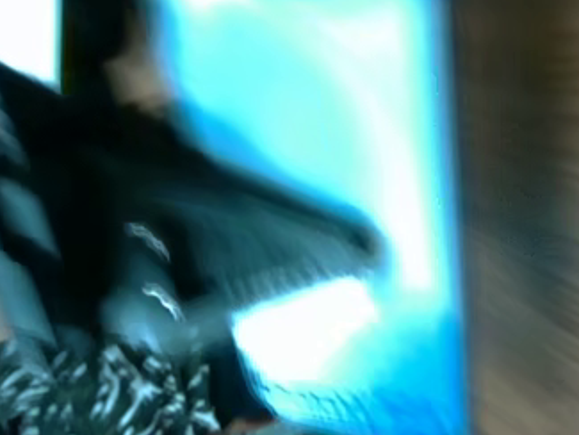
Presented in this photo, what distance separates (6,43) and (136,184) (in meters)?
0.05

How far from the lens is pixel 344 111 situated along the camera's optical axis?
0.13 m

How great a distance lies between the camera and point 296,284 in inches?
5.97

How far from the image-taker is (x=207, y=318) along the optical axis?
161 mm

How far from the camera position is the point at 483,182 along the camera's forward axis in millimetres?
189

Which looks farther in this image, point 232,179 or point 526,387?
point 526,387

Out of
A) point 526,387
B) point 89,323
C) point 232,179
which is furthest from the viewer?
point 526,387

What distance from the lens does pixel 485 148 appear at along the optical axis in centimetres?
18.3

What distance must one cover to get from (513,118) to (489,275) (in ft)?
0.20

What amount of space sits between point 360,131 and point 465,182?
82 mm

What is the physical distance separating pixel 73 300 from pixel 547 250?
13.8 centimetres

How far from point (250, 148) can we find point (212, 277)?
0.120 feet

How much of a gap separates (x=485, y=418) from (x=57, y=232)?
0.573 ft

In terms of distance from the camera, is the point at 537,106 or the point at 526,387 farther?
the point at 526,387

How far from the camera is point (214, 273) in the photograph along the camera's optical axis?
157 mm

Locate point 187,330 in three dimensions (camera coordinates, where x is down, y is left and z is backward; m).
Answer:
(0.032, 0.028, -0.163)

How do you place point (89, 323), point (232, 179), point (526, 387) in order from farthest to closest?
1. point (526, 387)
2. point (89, 323)
3. point (232, 179)

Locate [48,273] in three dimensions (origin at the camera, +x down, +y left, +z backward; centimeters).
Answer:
(1.6, 6.8, -16.6)

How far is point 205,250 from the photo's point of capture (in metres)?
0.15

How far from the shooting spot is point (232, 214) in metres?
0.15

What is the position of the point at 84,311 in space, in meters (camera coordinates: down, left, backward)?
(0.027, 0.059, -0.169)

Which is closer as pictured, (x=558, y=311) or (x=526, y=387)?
(x=558, y=311)

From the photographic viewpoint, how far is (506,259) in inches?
7.33
